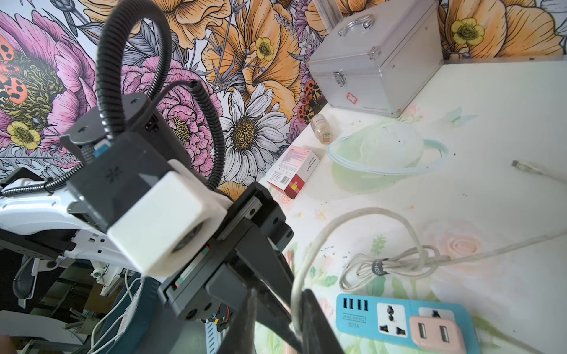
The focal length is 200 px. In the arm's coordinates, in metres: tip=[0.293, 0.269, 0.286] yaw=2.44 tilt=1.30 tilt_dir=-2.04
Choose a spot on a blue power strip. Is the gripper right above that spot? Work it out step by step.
Blue power strip: pixel (371, 317)
Going straight down, the gripper lands: below the image
Gap right in the image ≈ -0.037 m
Gap up in the image ≈ 0.038 m
Image right, in the arm's axes = (cos(yaw), sin(yaw)) = (cos(2.44), sin(2.44)) = (-0.764, 0.645)
Image up, in the arm's axes = (-sin(yaw), cos(yaw)) = (-0.645, -0.764)
Move = gap right × image right + gap up × image up = -0.037 × (-0.764, 0.645) + 0.038 × (-0.645, -0.764) = (0.004, -0.053) m
Goal = tip + move = (0.293, 0.269) + (0.004, -0.053) = (0.297, 0.216) m
Distance to move = √(0.004² + (-0.053)²) = 0.053 m
Lined up (within 0.02 m)? 0.053 ≥ 0.02, so no
